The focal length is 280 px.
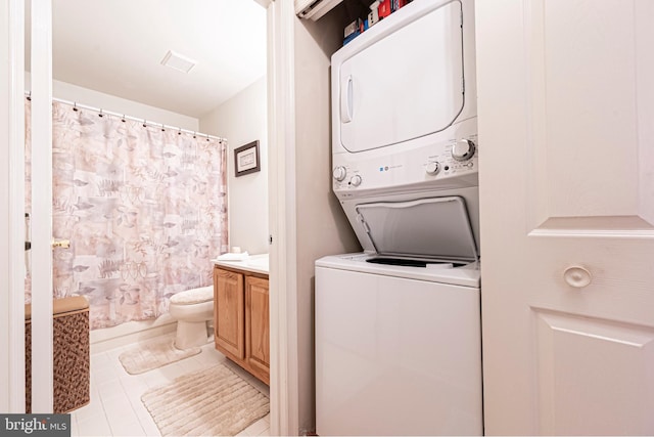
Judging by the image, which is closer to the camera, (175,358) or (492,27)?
(492,27)

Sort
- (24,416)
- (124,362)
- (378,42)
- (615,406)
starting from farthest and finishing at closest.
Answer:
(124,362)
(378,42)
(24,416)
(615,406)

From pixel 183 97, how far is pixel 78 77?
851mm

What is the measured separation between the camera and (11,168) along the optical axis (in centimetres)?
71

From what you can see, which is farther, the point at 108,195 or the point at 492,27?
the point at 108,195

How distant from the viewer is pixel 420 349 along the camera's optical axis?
909 mm

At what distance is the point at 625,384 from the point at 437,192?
27.1 inches

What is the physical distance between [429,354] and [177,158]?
2.75 meters

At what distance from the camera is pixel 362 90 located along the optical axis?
4.07ft

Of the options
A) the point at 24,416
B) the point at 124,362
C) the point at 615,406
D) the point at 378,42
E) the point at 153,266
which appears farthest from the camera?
the point at 153,266

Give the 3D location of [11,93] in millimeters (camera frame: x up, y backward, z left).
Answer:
(315, -708, 797)

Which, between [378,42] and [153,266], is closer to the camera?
[378,42]

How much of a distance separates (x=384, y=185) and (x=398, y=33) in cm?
60

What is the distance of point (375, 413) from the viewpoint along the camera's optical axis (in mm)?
1035

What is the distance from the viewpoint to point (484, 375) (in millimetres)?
789

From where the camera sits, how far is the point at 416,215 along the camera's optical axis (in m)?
1.20

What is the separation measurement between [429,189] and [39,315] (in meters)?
1.27

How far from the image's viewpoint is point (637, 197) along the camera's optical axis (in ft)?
1.94

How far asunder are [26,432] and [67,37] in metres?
2.52

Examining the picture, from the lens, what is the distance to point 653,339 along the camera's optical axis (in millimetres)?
581

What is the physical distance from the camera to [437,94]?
999 mm

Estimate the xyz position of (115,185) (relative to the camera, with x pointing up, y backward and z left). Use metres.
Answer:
(0.28, -2.36, 1.78)

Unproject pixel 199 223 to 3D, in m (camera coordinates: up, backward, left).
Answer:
(-0.05, -2.86, 1.30)
